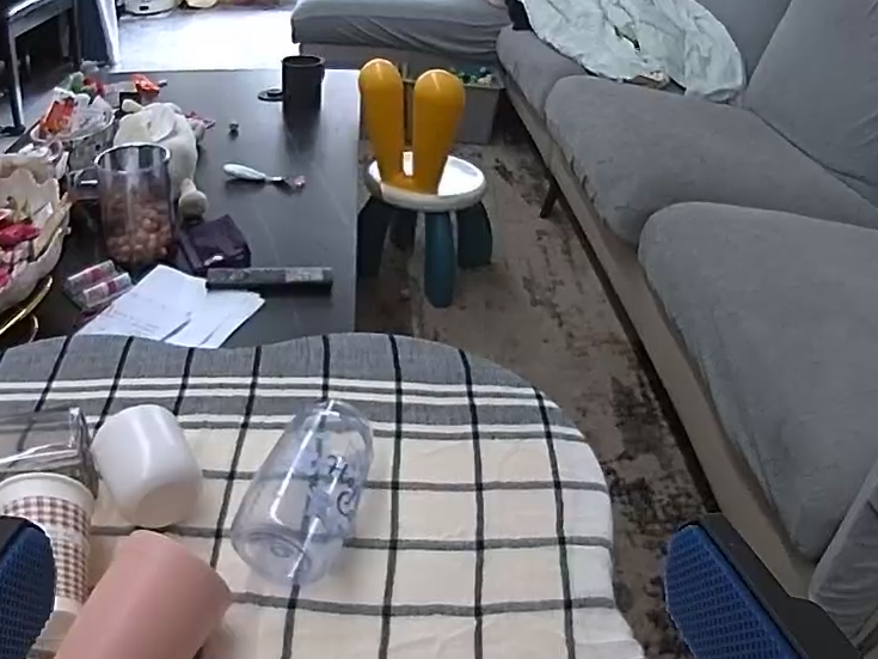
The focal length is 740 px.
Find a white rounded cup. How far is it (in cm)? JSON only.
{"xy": [146, 465], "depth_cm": 46.3}
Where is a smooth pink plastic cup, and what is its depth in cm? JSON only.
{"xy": [140, 627], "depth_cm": 36.0}
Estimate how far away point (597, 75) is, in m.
1.76
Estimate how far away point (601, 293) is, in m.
1.68
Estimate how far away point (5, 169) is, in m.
0.88
